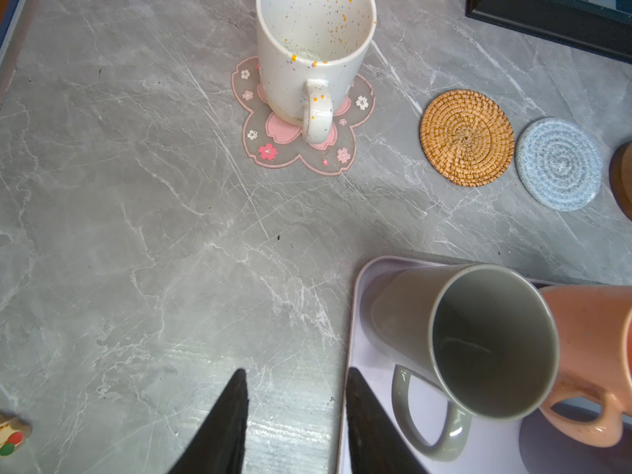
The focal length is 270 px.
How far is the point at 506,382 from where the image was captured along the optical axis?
0.583ft

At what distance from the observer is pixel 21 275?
21.7 centimetres

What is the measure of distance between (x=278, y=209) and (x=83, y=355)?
0.688 feet

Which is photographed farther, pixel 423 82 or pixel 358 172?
pixel 423 82

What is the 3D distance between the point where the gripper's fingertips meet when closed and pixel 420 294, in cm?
11.0

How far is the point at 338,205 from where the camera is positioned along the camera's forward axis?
27.8 centimetres

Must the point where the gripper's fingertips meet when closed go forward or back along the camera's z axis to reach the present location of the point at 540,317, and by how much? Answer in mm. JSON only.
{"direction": "forward", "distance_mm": 75}

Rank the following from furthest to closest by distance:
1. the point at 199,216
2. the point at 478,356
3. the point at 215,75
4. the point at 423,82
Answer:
the point at 423,82, the point at 215,75, the point at 199,216, the point at 478,356

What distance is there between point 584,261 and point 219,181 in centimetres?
40.7

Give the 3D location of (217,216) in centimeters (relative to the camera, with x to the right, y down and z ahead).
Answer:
(-9.8, -1.9, 25.4)

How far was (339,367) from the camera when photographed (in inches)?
10.07

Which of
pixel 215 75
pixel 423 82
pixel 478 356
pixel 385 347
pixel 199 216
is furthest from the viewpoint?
pixel 423 82

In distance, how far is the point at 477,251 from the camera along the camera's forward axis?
0.978 feet

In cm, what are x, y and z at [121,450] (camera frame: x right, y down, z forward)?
(-16.4, 16.8, 21.4)

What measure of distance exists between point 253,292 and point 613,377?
272mm

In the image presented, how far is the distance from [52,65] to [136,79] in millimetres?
81

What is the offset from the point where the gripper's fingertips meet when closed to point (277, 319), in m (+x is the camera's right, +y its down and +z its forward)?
(-0.029, 0.023, 0.157)

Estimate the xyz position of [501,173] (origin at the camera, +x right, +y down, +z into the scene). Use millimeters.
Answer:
(203, -65, 308)

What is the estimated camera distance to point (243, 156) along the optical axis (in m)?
0.267

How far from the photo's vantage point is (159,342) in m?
0.230

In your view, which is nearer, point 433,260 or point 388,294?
point 388,294

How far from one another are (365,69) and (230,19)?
0.521 feet

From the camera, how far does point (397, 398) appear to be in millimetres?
221

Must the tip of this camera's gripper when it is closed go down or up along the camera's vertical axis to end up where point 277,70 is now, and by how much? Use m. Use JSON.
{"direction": "up", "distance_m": 0.169}

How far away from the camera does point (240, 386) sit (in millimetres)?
84

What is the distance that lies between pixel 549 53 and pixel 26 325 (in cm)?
63.3
